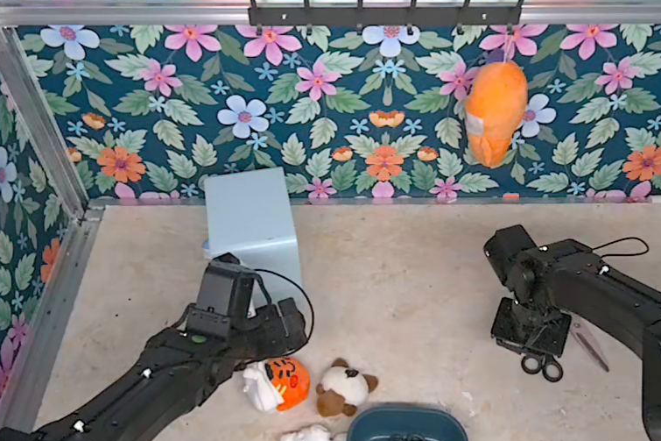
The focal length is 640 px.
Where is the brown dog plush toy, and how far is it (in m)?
(341, 389), 0.946 m
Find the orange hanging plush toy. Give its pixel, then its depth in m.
(497, 94), 0.985 m
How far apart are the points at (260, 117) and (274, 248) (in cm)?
28.9
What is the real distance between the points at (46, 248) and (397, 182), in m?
0.664
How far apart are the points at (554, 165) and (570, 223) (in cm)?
11.4
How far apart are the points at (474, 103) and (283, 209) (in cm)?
33.8
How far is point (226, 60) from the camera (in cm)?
103.7
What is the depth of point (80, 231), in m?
1.224
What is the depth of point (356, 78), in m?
1.057
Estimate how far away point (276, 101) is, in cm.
110.1
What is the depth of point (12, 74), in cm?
101.8
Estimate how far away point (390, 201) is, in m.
1.260
